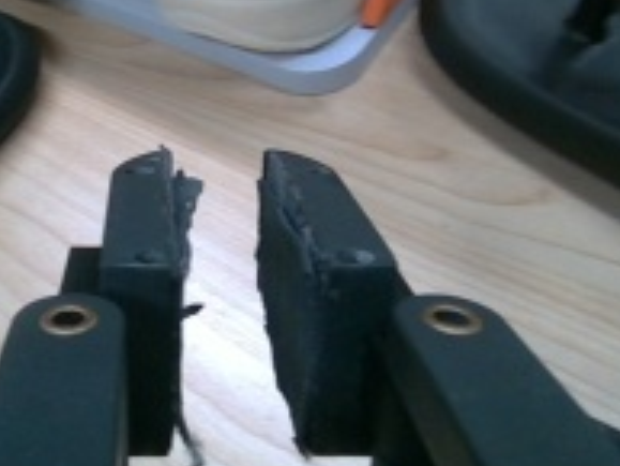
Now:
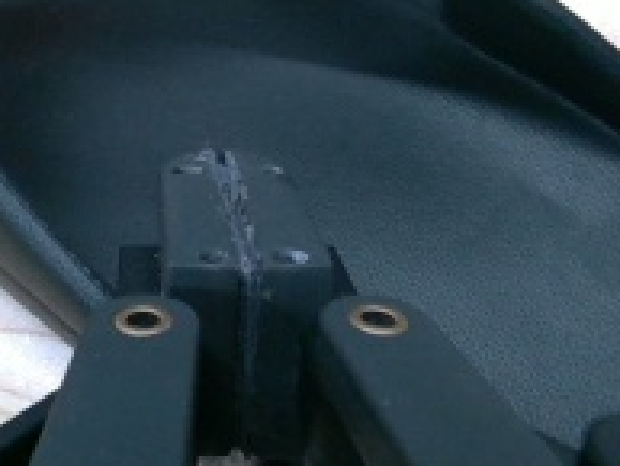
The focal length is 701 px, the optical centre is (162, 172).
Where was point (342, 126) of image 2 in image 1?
out of view
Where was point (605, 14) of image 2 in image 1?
out of view
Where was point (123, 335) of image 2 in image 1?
on the gripper
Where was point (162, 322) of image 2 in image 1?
on the gripper
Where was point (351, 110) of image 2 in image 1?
out of view
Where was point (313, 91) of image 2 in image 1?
out of view
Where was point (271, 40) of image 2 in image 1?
out of view
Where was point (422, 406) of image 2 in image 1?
on the gripper
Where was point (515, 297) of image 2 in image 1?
out of view
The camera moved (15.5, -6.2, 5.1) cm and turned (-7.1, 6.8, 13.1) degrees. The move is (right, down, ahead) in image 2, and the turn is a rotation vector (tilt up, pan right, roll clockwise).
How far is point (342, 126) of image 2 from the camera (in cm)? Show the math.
In image 1: out of view, so can't triangulate
Depth by eye: about 15.6 cm
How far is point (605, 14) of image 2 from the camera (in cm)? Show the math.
In image 1: out of view, so can't triangulate
Depth by eye: about 15.4 cm
